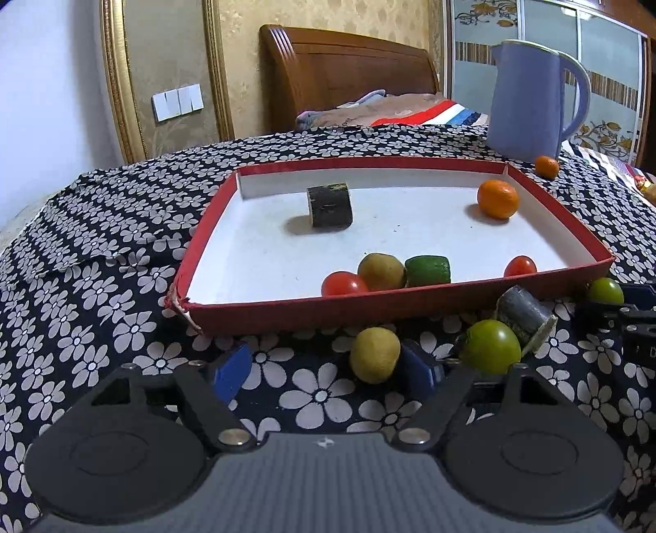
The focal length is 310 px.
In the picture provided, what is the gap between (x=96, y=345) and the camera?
169 millimetres

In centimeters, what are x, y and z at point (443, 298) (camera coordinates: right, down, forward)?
(6.6, 1.4, 16.2)

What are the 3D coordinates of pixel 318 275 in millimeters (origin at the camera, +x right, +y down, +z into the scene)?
(-5, 2, 215)

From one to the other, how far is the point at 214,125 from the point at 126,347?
98.4 cm

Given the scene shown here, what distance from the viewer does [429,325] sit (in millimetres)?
178

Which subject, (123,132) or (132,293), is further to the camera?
(123,132)

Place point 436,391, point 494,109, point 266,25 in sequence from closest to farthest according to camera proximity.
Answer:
1. point 436,391
2. point 494,109
3. point 266,25

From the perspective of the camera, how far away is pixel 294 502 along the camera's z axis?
0.139 ft

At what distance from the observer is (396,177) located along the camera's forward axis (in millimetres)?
314

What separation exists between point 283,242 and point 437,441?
0.210 m

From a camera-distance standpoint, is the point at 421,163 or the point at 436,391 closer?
the point at 436,391

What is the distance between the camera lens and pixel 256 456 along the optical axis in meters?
0.054

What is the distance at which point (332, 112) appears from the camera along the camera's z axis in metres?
1.087

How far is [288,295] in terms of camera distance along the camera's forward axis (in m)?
0.200

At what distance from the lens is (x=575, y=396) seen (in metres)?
0.116

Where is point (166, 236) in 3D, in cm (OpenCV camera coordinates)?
(-14.9, -3.4, 26.0)

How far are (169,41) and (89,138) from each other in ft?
1.280

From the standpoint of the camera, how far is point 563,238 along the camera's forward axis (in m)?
0.228

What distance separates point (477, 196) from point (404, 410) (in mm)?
231

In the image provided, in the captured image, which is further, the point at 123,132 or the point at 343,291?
the point at 123,132

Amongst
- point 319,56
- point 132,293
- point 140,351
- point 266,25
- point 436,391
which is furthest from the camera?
point 319,56

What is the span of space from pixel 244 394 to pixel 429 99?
6.281 ft

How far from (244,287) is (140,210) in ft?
0.786
